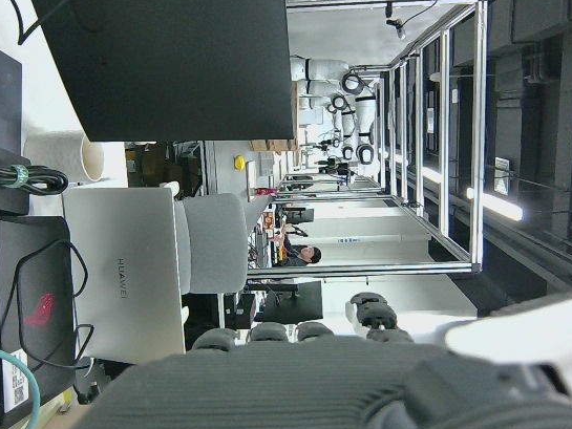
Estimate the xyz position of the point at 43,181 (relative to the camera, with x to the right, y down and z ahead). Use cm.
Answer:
(-32.4, -4.3, 64.8)

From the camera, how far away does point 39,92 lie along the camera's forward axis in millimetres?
770

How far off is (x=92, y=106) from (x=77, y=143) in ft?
0.205

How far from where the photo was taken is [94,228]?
80.8 cm

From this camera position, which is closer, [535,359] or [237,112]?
[535,359]

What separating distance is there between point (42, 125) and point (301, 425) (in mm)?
806

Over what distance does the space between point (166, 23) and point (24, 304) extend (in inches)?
16.87

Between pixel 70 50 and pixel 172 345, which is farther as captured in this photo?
pixel 172 345

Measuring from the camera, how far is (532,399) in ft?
0.247

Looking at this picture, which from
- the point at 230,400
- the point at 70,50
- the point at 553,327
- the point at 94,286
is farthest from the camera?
the point at 94,286

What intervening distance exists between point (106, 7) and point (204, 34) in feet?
0.412

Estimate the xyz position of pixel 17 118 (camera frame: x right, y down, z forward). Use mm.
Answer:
(-386, -139, 696)

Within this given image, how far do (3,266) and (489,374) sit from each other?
682 millimetres

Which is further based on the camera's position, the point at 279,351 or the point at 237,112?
the point at 237,112

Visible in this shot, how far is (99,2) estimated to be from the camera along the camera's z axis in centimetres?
61.5

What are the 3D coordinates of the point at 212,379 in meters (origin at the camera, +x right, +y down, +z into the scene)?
(-0.015, 0.034, 0.099)

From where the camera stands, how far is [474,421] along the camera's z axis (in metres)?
0.067

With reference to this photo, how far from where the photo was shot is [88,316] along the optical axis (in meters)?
0.835

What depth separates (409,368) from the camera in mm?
97

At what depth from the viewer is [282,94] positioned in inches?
27.61

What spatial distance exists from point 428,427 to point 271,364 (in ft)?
0.132

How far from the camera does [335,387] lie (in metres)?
0.092

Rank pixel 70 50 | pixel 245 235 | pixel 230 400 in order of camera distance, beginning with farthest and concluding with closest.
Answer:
pixel 245 235 → pixel 70 50 → pixel 230 400
